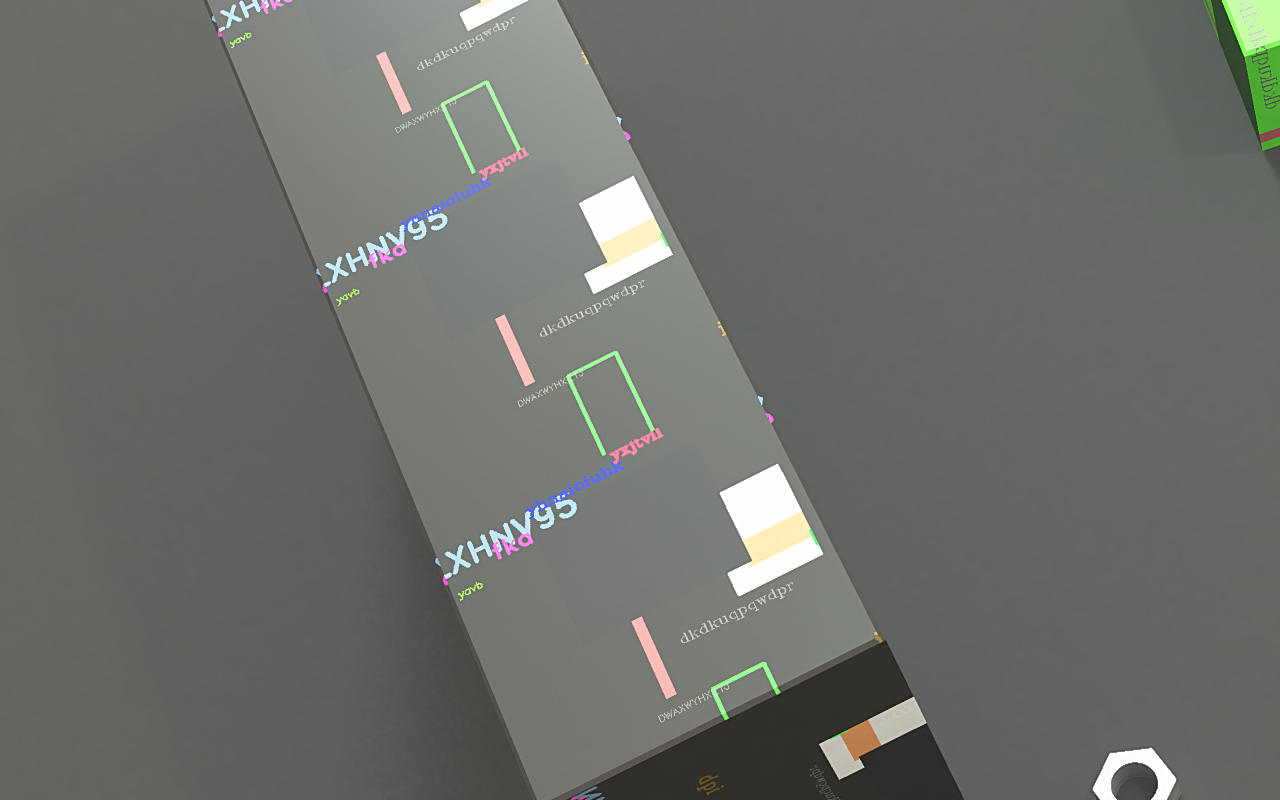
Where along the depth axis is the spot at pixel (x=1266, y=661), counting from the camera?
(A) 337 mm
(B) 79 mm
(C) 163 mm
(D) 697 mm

D

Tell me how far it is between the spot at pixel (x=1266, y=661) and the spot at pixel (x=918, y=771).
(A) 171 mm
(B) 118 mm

A

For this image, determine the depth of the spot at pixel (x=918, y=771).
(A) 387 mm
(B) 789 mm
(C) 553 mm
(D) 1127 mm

C

